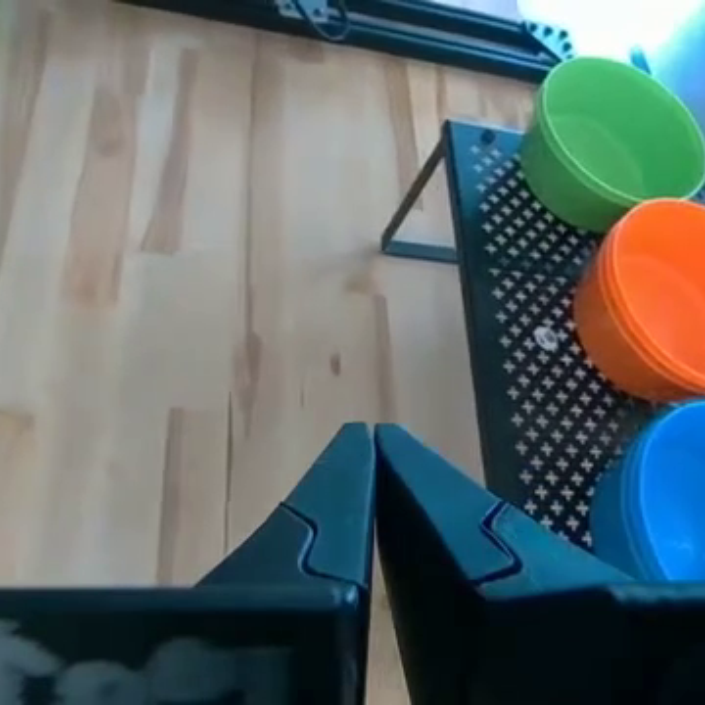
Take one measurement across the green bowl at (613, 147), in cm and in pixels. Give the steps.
Physical span ≈ 11.6 cm
Opposite edges: (524, 170), (684, 106)
Span in the image = √((684 − 524)² + (170 − 106)²) = 172 px
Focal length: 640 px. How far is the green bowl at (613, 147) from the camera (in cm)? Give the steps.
Distance = focal length × physical span / span in the image = 640 × 11.6 / 172 = 43.2 cm
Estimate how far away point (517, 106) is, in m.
0.700
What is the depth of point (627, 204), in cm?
38.2
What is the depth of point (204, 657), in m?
0.035
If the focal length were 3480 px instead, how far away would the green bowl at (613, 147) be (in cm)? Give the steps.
Distance = focal length × physical span / span in the image = 3480 × 11.6 / 172 = 234.7 cm
